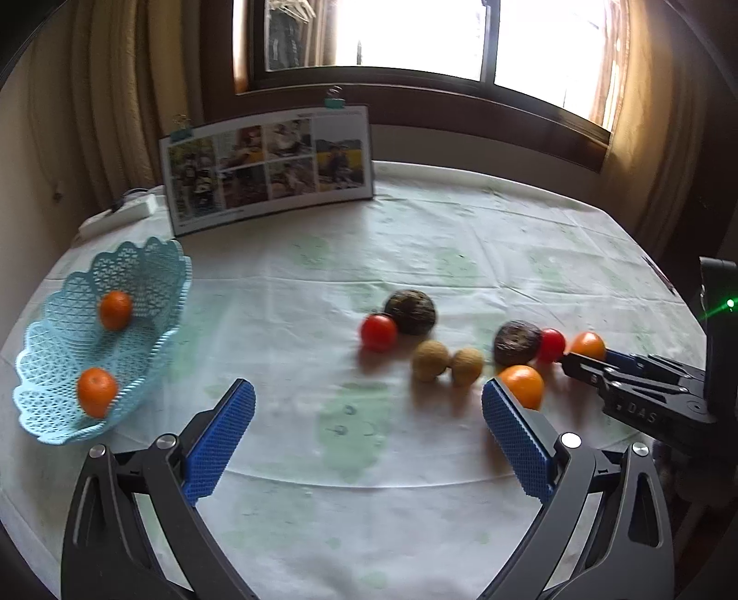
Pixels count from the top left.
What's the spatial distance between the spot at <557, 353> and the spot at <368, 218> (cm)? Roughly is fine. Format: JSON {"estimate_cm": 26}
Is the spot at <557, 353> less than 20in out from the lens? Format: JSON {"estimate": true}
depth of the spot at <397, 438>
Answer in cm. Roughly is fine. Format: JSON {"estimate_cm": 16}
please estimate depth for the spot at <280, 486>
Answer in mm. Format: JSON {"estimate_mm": 132}
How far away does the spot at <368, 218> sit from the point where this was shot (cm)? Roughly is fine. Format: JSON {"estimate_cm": 35}
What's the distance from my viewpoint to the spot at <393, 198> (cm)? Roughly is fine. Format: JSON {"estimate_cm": 39}
